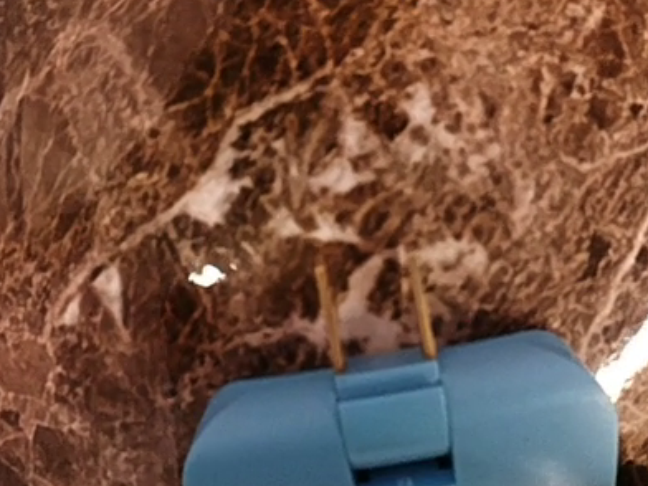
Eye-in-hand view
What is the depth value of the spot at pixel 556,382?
It's roughly 7.2 cm from the lens.

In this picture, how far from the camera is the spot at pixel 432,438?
7.3 cm, roughly.

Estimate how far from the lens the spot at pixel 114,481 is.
Approximately 9.6 cm.

